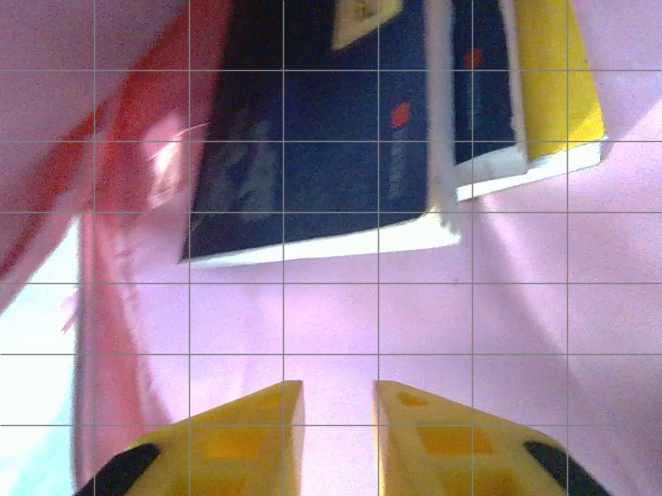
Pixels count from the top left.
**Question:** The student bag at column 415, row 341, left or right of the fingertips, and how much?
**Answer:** right 3.0 centimeters

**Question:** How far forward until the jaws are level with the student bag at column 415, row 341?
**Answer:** 5.5 centimeters

